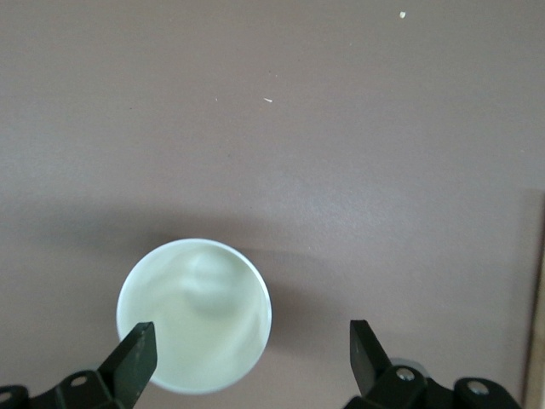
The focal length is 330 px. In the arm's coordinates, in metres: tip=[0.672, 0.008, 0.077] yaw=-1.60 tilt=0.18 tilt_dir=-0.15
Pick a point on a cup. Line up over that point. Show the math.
Cup: pixel (203, 294)
Spot straight below the gripper: (256, 296)
Error right in the image ≈ -0.038 m
Error up in the image ≈ 0.002 m
Image right, in the arm's axes = (cos(yaw), sin(yaw)) = (cos(-1.60), sin(-1.60)) = (-0.029, -1.000)
Image up, in the arm's axes = (-sin(yaw), cos(yaw)) = (1.000, -0.029)
Move = error right · image right + error up · image up = -0.038 · (-0.029, -1.000) + 0.002 · (1.000, -0.029) = (0.003, 0.038) m
Goal = tip + move = (0.672, 0.008) + (0.003, 0.038) = (0.675, 0.046) m
Length of the move = √(0.003² + 0.038²) = 0.038 m
Already lined up (within 0.02 m)? 0.038 ≥ 0.02, so no
